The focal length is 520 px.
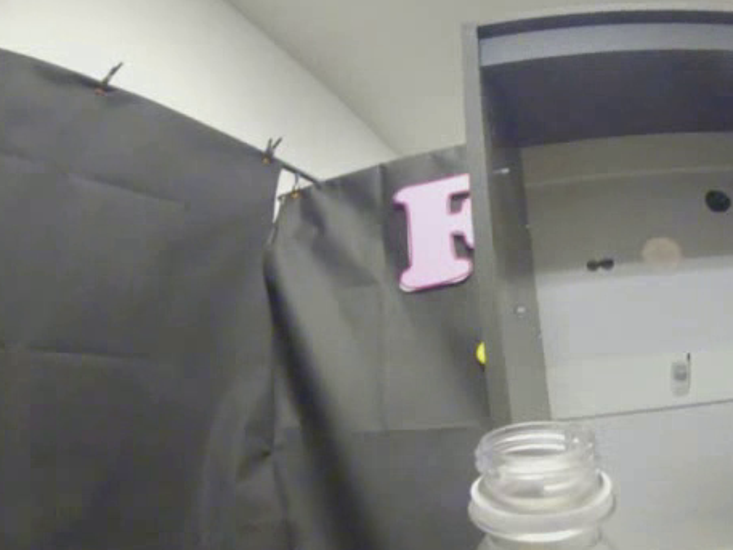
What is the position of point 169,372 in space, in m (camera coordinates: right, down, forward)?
(-0.415, 0.193, 0.988)

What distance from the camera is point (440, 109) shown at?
10.379ft

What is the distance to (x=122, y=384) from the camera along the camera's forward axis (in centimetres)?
89.6

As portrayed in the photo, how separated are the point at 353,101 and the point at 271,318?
2.28 m

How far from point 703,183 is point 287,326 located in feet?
3.05

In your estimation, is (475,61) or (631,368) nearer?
(475,61)

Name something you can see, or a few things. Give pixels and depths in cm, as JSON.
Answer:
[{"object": "open cabinet", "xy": [704, 343], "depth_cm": 55.9}]

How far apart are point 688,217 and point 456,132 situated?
2.93m

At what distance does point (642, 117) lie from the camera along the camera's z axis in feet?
2.10

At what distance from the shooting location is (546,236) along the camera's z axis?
0.70 meters

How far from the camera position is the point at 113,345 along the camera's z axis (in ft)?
3.01

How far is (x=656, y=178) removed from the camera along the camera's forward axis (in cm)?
66.5

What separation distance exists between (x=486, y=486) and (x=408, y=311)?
1.07 meters

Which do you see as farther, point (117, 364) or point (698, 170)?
point (117, 364)

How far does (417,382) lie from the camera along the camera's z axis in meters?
1.04

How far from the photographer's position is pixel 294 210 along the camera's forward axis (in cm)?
149.0

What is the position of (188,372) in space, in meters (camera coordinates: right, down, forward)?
(-0.383, 0.202, 1.022)

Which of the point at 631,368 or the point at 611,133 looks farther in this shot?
the point at 611,133
